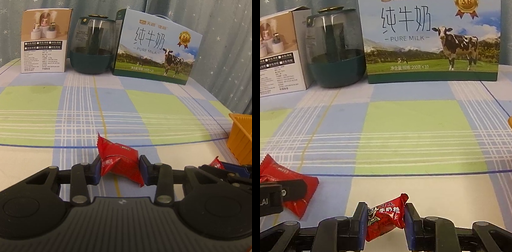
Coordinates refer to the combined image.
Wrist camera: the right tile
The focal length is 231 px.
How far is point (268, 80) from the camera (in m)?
0.459
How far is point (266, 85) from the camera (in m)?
0.466
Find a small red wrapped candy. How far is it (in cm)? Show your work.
Location: (386, 214)
Edge pixels: (381, 204), (391, 230)
Apparent size = √((391 − 381)² + (230 − 204)²) = 28 px
Actual size ≈ 1.8 cm
Depth = focal length × actual size ÷ apparent size = 231 × 1.8 ÷ 28 = 14.8 cm
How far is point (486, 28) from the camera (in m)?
0.363
